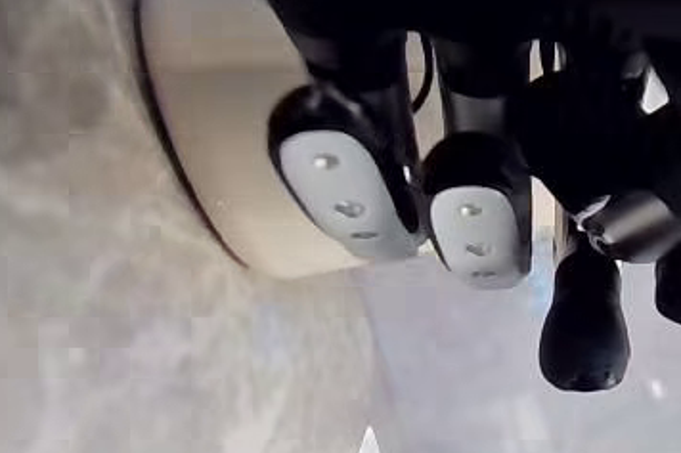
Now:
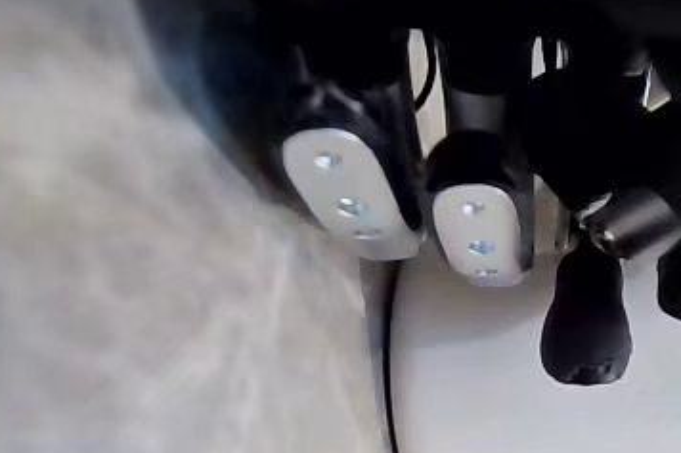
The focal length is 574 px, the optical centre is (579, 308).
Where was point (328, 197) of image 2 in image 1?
moved
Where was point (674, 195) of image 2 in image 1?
on the gripper
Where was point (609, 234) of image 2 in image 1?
on the gripper
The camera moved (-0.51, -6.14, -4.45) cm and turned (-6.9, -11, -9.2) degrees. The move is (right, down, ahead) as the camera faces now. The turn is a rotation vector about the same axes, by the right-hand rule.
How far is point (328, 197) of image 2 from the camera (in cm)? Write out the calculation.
Same point in image 1: it moved, so can't triangulate
Estimated depth ≈ 9.4 cm
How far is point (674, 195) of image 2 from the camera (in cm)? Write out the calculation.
Same point in image 1: it moves with the camera, so can't triangulate
Estimated depth ≈ 8.0 cm
